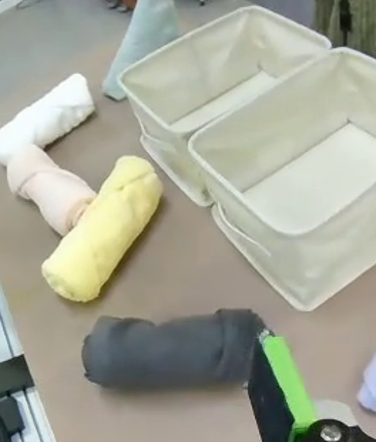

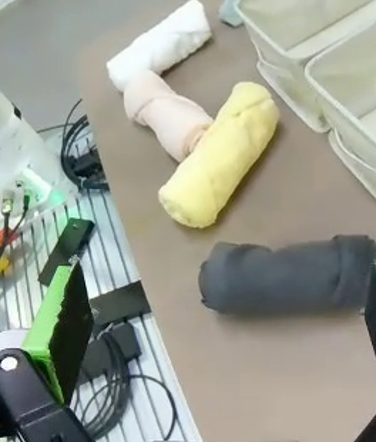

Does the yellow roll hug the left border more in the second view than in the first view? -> No.
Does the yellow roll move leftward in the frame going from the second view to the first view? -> Yes.
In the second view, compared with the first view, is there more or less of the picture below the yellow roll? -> More.
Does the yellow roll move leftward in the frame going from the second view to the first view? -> Yes.
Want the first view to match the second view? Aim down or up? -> Down.
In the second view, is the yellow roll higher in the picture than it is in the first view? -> Yes.
